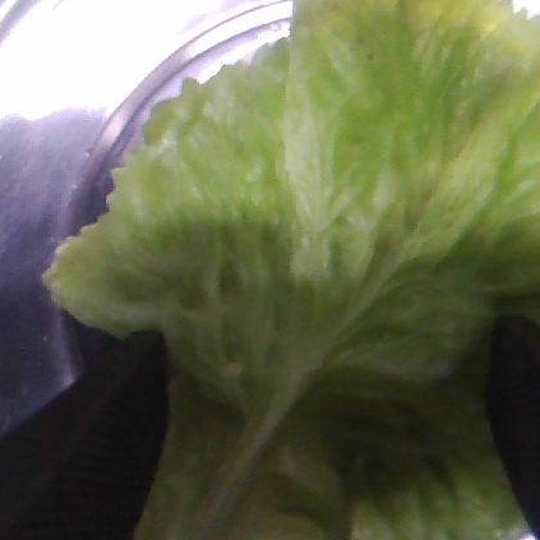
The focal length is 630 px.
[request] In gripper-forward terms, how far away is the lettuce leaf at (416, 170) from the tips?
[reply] 6 mm.
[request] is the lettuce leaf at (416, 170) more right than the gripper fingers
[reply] Yes.
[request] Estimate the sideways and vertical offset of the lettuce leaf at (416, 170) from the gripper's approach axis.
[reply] 16 mm to the right and 37 mm up.
